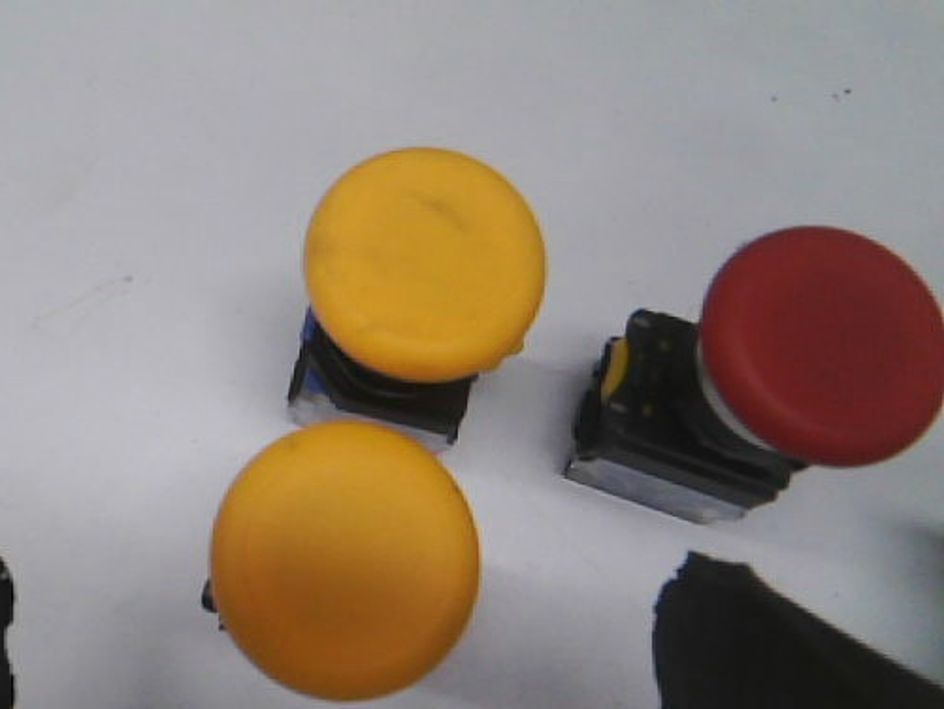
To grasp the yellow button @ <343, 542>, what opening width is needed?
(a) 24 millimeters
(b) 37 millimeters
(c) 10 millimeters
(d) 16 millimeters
b
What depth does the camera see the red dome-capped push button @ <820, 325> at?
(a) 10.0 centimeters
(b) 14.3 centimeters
b
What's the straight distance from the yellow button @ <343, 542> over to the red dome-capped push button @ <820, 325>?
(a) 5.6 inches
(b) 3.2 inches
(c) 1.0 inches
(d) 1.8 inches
b
